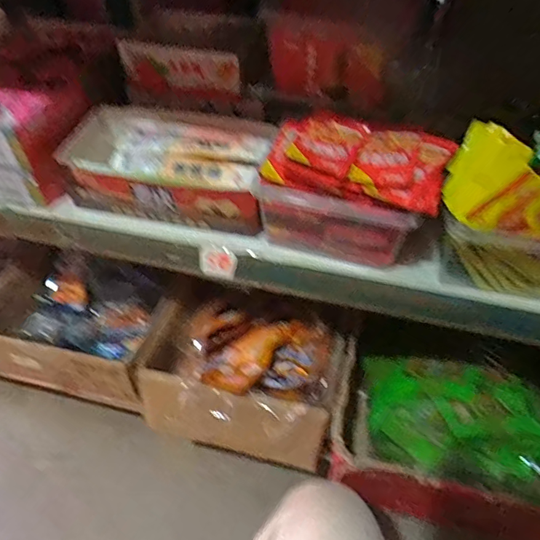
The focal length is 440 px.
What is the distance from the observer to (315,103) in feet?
1.932

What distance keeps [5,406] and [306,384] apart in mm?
667

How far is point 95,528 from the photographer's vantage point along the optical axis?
30.53 inches

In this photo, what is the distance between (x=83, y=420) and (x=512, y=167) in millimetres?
864

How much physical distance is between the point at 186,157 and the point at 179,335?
0.816 ft

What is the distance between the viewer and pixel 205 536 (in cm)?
77.2

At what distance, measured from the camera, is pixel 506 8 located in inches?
16.63

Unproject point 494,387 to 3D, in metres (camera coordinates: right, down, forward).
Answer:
(0.297, 0.155, 0.588)

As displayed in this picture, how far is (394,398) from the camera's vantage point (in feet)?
2.018

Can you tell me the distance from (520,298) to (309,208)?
255mm

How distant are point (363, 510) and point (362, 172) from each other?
0.344m

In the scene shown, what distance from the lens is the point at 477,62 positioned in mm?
513

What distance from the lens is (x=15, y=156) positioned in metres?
0.536

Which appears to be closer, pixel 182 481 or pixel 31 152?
pixel 31 152

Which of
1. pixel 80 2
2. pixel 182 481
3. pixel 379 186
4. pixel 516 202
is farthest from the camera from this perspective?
pixel 182 481

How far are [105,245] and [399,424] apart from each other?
447 millimetres

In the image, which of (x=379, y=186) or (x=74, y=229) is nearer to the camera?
(x=379, y=186)

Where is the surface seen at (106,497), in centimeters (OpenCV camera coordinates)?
(-29.8, 41.5, 80.7)

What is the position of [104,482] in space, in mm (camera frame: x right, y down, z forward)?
(-306, 394, 821)

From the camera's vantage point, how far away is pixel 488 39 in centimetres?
46.2

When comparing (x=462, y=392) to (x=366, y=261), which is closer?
(x=366, y=261)

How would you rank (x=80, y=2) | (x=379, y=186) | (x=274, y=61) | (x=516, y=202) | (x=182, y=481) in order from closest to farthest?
1. (x=516, y=202)
2. (x=379, y=186)
3. (x=274, y=61)
4. (x=80, y=2)
5. (x=182, y=481)

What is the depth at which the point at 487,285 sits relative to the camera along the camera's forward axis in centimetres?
50.9
